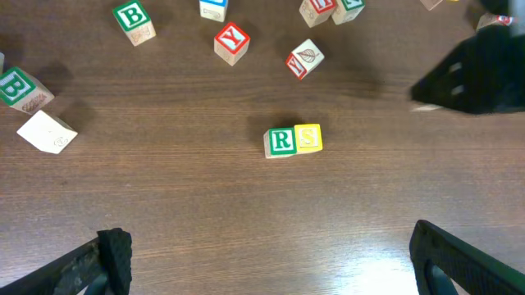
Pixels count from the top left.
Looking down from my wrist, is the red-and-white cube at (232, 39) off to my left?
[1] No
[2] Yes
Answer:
2
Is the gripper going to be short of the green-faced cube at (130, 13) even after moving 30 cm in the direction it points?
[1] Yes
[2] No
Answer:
2
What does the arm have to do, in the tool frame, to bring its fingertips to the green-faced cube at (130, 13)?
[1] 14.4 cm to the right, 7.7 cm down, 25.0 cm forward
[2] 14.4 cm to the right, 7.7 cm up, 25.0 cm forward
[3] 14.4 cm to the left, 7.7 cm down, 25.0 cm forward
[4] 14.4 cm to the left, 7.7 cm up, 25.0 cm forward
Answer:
4
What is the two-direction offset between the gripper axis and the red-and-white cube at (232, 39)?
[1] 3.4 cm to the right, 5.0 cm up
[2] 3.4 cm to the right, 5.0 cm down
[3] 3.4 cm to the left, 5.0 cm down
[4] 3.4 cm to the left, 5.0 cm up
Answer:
4
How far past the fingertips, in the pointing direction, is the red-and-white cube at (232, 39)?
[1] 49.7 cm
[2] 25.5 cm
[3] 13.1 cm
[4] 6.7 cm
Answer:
2
